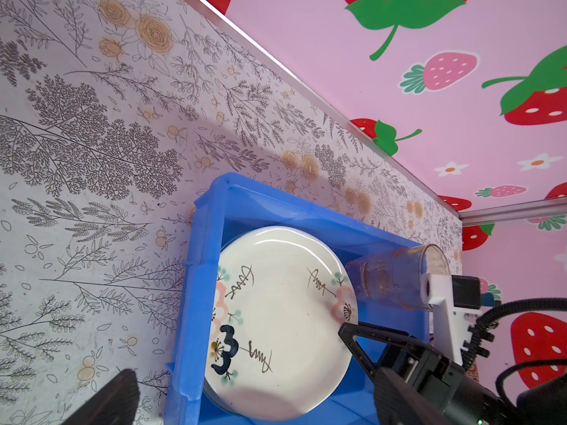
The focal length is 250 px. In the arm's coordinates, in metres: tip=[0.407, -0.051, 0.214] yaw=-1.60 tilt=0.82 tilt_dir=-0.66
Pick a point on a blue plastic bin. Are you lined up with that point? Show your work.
Blue plastic bin: at (197, 313)
Where the gripper would land if lowered straight down: (149, 320)
Offset right in the picture ≈ 0.016 m
Offset up in the picture ≈ 0.014 m
Picture right, in the arm's axes = (cos(yaw), sin(yaw)) = (cos(-1.60), sin(-1.60)) = (-0.029, -1.000)
Picture up, in the arm's axes = (-sin(yaw), cos(yaw)) = (1.000, -0.029)
Move = offset right × picture right + offset up × picture up = 0.016 × (-0.029, -1.000) + 0.014 × (1.000, -0.029) = (0.014, -0.016) m
Goal = tip + move = (0.407, -0.051) + (0.014, -0.016) = (0.421, -0.067) m
Distance to move = √(0.014² + (-0.016)²) = 0.021 m
Lined up (within 0.02 m)? 0.021 ≥ 0.02, so no
